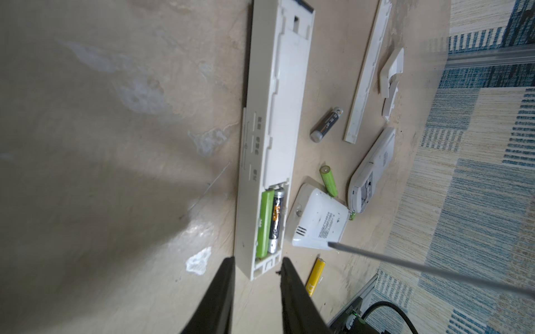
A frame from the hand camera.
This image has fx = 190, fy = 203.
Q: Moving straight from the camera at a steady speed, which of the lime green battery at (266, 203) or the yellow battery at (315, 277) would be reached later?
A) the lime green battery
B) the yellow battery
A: B
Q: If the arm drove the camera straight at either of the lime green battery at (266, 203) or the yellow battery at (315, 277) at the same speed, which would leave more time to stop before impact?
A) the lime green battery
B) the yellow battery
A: B
